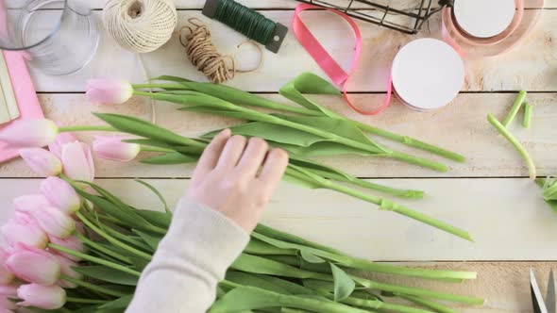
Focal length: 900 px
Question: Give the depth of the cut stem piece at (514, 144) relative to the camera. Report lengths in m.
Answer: The camera sees the cut stem piece at (514, 144) at a depth of 0.961 m.

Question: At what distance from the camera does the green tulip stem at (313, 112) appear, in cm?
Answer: The green tulip stem at (313, 112) lies at roughly 95.0 cm from the camera.

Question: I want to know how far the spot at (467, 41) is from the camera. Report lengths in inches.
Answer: The depth of the spot at (467, 41) is 37.9 in.

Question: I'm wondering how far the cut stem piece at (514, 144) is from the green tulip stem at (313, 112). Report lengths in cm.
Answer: The real-world distance between the green tulip stem at (313, 112) and the cut stem piece at (514, 144) is approximately 21.9 cm.

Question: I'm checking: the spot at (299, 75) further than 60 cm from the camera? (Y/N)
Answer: Y

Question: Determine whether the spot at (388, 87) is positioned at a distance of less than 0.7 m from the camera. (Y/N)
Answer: N

